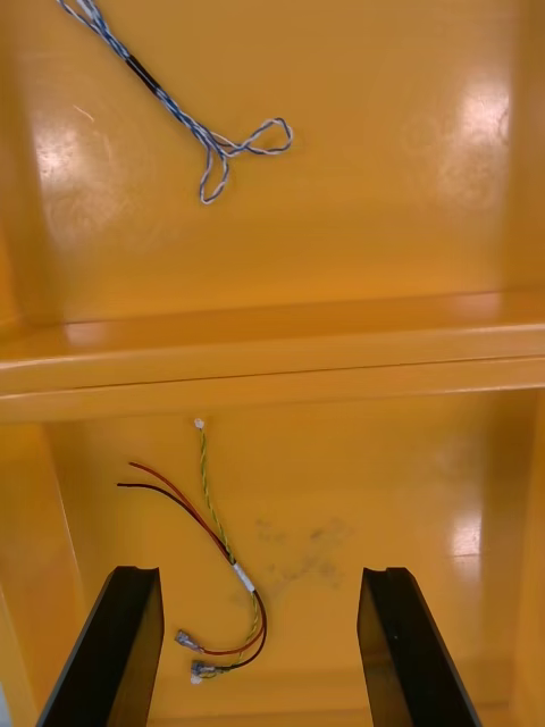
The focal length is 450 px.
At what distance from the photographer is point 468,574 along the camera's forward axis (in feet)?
0.984

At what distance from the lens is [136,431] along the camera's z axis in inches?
10.66

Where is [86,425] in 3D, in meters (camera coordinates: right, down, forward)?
(-0.106, 0.038, 0.270)

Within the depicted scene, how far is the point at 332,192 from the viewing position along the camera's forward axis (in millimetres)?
235

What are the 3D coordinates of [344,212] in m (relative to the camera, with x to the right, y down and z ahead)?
(0.043, -0.080, 0.238)

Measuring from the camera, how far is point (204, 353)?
19.4 centimetres

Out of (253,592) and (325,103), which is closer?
(325,103)

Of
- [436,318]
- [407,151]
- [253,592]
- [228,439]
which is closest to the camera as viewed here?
[436,318]

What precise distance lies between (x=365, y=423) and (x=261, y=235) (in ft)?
0.411

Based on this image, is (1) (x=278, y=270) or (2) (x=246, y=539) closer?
(1) (x=278, y=270)

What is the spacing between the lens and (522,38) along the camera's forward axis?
0.216m

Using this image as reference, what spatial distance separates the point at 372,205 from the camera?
0.777 ft

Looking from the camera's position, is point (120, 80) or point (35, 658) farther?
point (35, 658)

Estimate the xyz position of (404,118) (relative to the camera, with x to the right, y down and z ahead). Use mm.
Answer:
(72, -124, 226)

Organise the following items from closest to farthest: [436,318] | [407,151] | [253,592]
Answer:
[436,318]
[407,151]
[253,592]

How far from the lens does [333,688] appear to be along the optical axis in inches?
12.78

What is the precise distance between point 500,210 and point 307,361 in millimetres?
143

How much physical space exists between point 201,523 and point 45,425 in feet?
0.371

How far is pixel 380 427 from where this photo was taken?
27.1 centimetres

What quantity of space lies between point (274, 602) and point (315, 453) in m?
0.114

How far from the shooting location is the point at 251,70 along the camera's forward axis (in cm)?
21.9

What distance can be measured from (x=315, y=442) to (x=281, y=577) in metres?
0.101

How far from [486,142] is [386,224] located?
0.064 meters
